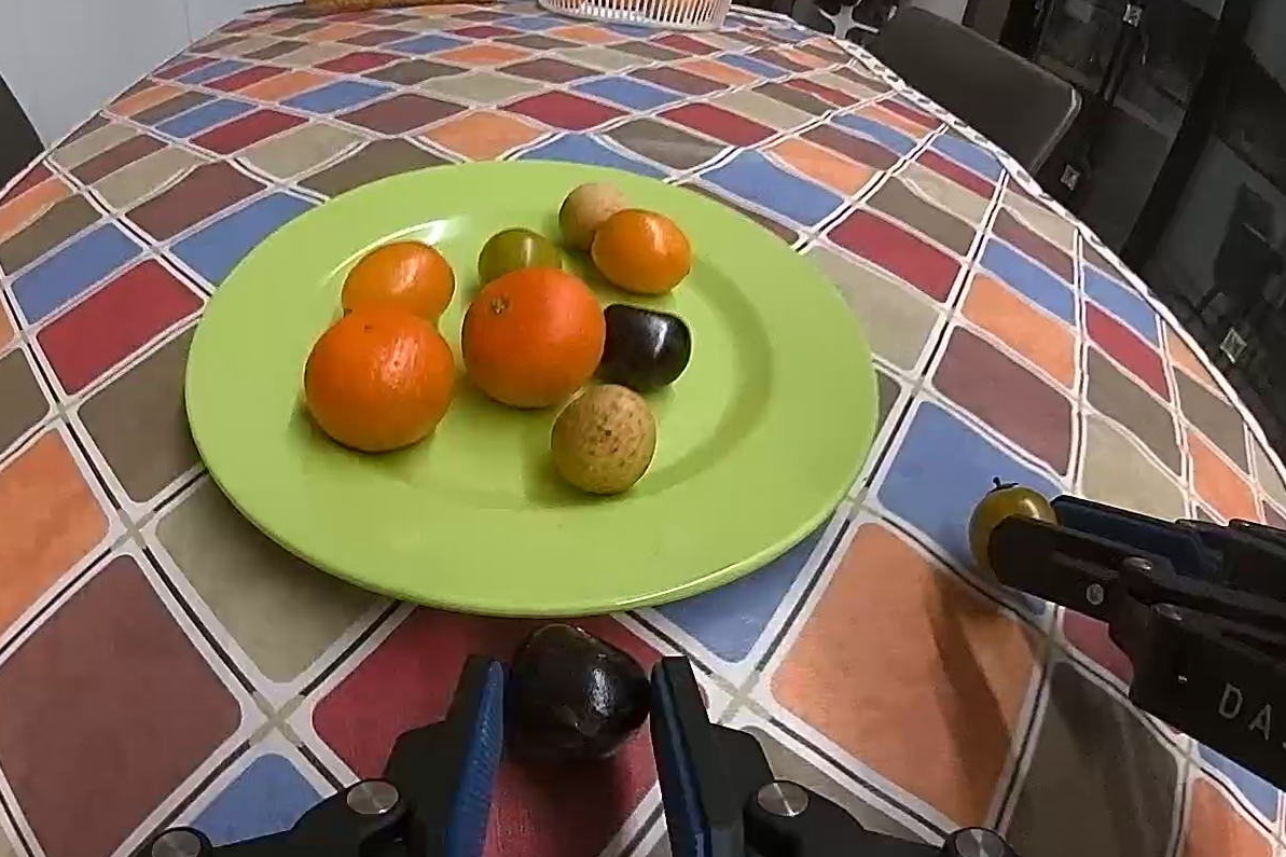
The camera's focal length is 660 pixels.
Q: Is the large orange near (x=531, y=327) narrow enough to fit in the gripper, which opens to 0.063 m?
A: yes
Q: Using the wrist camera's axes, express the position of the large orange near (x=531, y=327) relative to the green plate near (x=466, y=521) as left/right, up/down and forward/back distances.
A: right 0.014 m, then up 0.050 m, then forward 0.013 m
